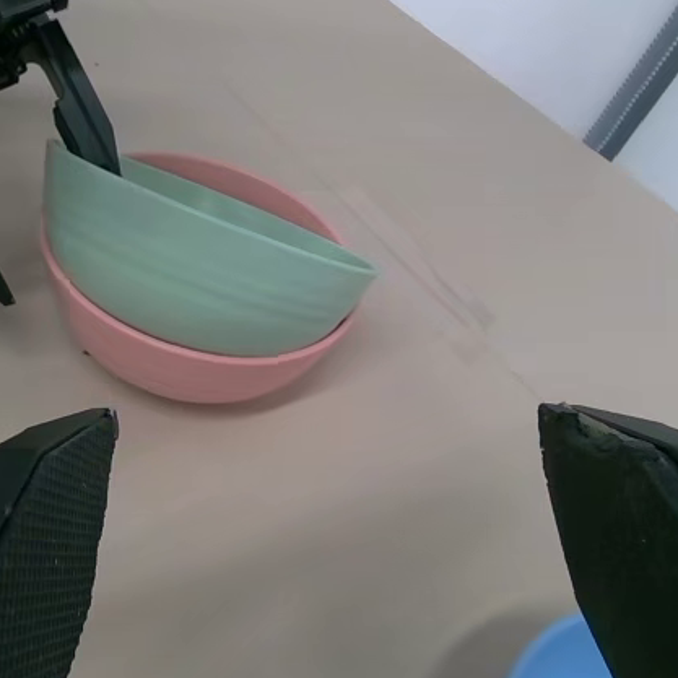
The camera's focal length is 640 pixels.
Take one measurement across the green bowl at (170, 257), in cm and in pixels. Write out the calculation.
Real size ≈ 12.3 cm
Edge pixels: (45, 206), (337, 325)
Size in pixels = √((337 - 45)² + (325 - 206)²) = 315 px
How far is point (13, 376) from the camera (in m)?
0.260
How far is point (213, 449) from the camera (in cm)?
26.8
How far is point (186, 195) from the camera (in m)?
0.301
